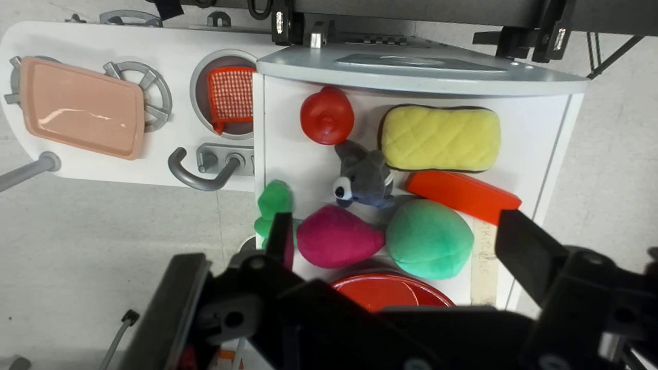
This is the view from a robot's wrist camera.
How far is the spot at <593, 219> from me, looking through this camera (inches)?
49.1 inches
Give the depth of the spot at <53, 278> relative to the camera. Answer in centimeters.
148.4 centimeters
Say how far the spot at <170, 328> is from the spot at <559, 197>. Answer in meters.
1.380 meters
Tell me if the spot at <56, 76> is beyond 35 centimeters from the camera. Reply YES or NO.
YES
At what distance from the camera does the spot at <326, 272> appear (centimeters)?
37.4 centimeters
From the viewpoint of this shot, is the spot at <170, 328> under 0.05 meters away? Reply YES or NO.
NO
